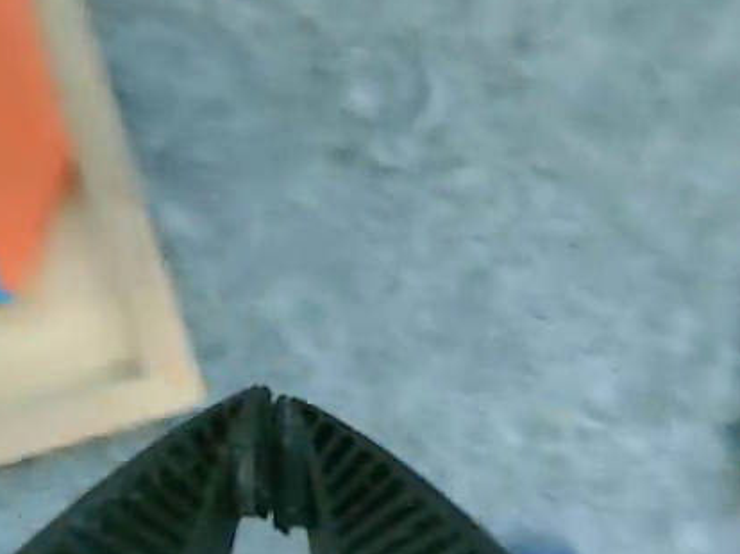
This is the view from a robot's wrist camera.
Say the depth of the spot at (102, 209).
=> 17.4 cm.
Say the depth of the spot at (235, 335).
=> 18.3 cm.
Say the depth of the spot at (562, 322).
=> 18.4 cm.
Say the depth of the spot at (437, 483).
=> 18.9 cm.
Say the depth of the spot at (335, 125).
=> 17.8 cm.
Say the depth of the spot at (528, 476).
=> 18.8 cm.
